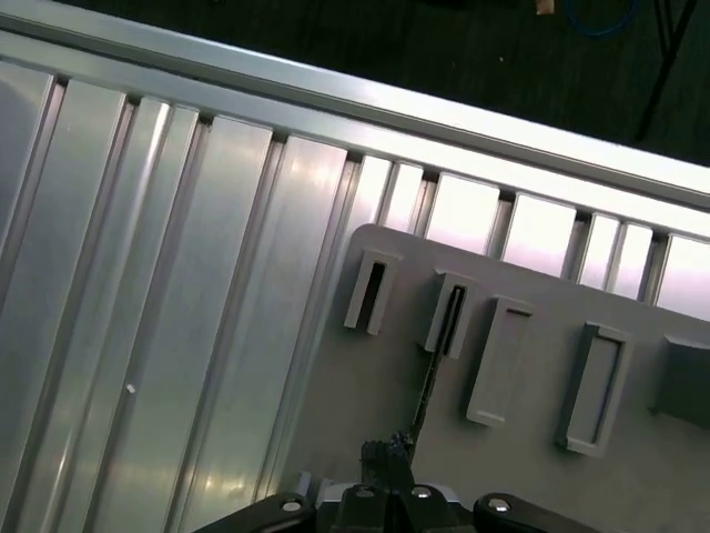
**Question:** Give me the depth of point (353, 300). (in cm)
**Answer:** 19.0 cm

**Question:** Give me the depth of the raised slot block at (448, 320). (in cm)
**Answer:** 18.6 cm

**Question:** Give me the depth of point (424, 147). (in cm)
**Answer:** 22.2 cm

